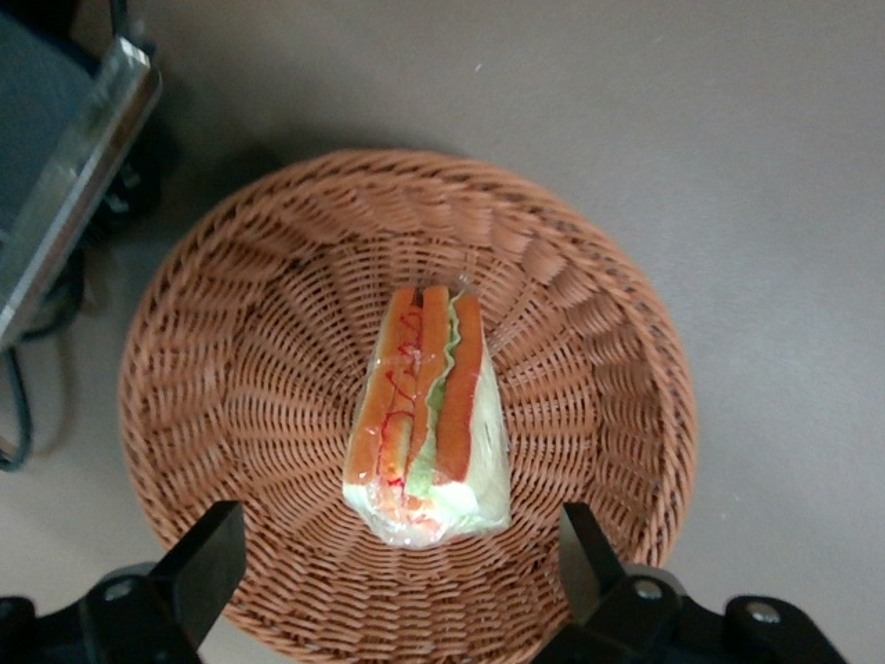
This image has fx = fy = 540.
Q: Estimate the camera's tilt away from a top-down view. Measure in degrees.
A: 15
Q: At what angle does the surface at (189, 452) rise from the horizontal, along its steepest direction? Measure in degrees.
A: 60
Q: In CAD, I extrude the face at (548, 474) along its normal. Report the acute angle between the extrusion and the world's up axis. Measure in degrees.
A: 6
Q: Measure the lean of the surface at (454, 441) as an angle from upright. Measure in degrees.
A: 23
